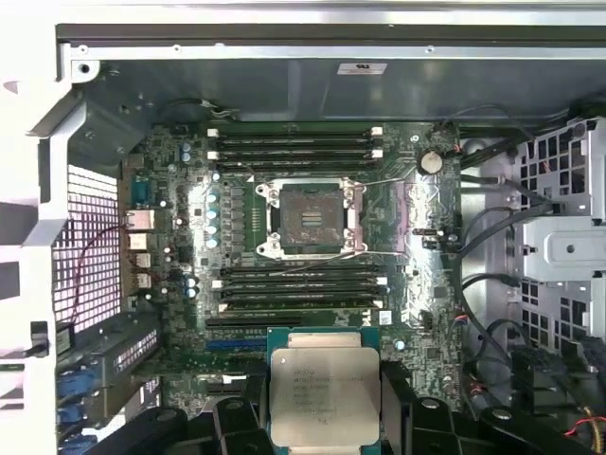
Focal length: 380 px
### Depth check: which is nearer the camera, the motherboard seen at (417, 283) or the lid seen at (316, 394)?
That's the lid.

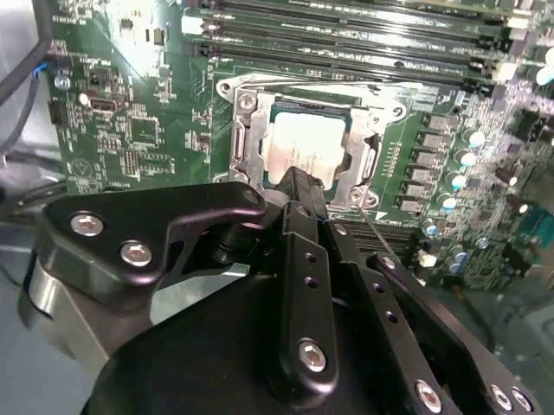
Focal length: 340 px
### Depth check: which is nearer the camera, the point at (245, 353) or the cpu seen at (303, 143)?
That's the point at (245, 353).

